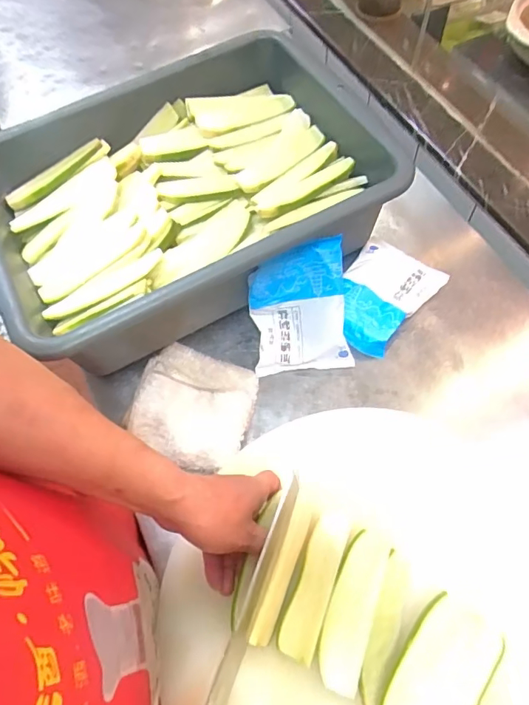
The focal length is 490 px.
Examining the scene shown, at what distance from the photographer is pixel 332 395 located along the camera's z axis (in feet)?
2.047

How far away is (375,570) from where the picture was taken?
48.6cm

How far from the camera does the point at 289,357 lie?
0.640 metres

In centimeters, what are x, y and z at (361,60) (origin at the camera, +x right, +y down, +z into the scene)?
(19.4, -58.3, 98.1)

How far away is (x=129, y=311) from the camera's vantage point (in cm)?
52.8

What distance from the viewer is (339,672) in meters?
0.441

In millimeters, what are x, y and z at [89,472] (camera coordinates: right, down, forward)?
(-137, 94, 385)

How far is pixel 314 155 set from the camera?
702mm

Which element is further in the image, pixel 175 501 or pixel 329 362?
pixel 329 362

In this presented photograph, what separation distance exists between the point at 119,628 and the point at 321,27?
3.776 feet

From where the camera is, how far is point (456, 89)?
3.130 ft

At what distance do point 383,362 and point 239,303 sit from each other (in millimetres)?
207

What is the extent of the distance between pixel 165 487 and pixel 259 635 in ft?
0.565

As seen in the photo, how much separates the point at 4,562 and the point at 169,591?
0.278 meters

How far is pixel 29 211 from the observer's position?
2.269 feet

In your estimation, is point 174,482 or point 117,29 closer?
point 174,482

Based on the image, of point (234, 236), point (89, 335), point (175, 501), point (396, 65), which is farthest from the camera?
point (396, 65)

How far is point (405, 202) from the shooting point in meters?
0.801

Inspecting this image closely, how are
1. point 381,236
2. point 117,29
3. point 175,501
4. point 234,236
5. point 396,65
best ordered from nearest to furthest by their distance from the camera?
point 175,501 → point 234,236 → point 381,236 → point 396,65 → point 117,29

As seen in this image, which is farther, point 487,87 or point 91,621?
point 487,87

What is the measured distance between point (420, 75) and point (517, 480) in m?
0.759

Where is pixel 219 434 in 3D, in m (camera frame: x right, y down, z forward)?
(-0.052, 0.093, 0.563)

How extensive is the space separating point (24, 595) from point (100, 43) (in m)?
1.143
